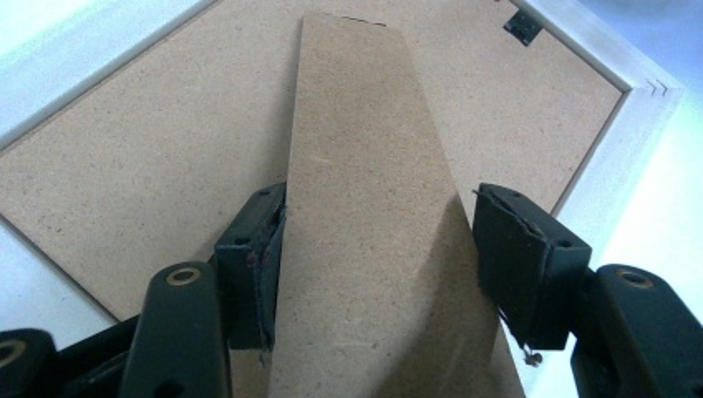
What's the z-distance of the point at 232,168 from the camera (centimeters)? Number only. 15
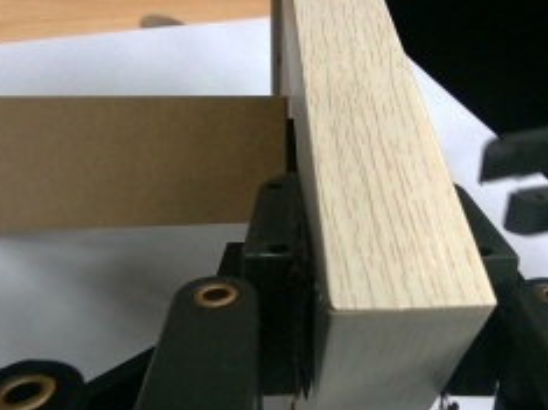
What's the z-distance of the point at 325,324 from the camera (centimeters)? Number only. 7
